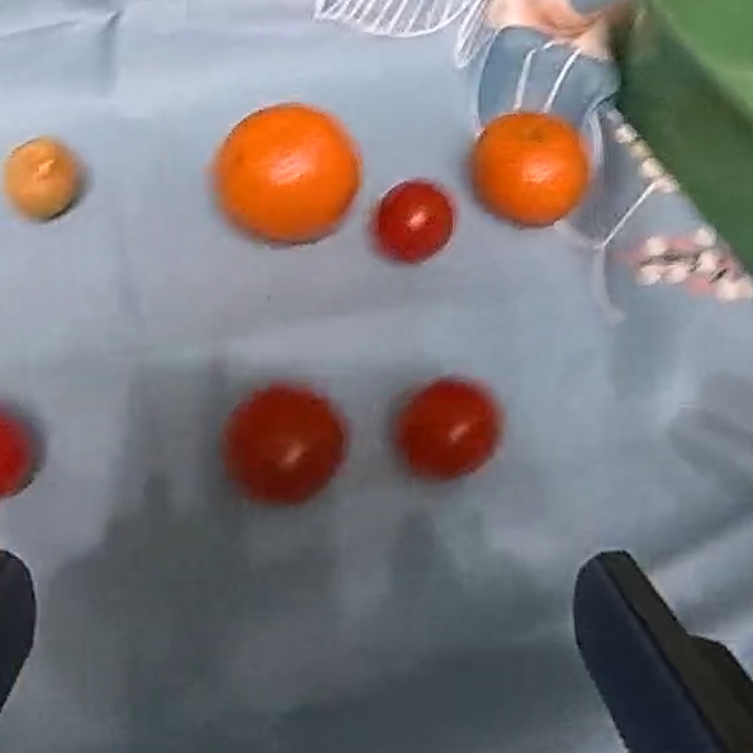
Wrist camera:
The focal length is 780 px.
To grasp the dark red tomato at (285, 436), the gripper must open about 1.2 inches.
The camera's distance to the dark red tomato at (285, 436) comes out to 7.5 inches.
